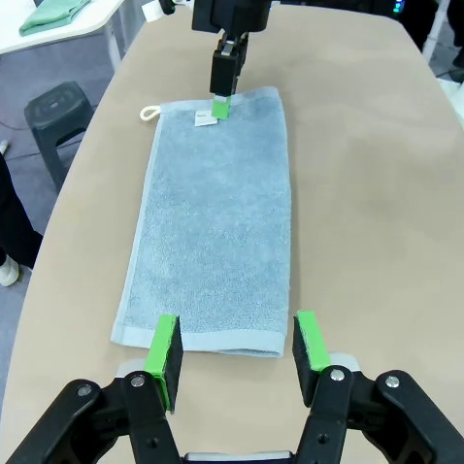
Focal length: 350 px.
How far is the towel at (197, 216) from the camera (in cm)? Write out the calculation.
Real span ~ 17.2 cm
Edges: (140, 212), (289, 223)
Span in pixels = sqrt((289 - 140)**2 + (223 - 212)**2) = 149 px
Depth = focal length * real span / span in pixels = 350 * 17.2 / 149 = 40.4 cm
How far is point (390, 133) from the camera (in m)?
0.466
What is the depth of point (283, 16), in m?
0.662
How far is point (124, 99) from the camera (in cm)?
51.5
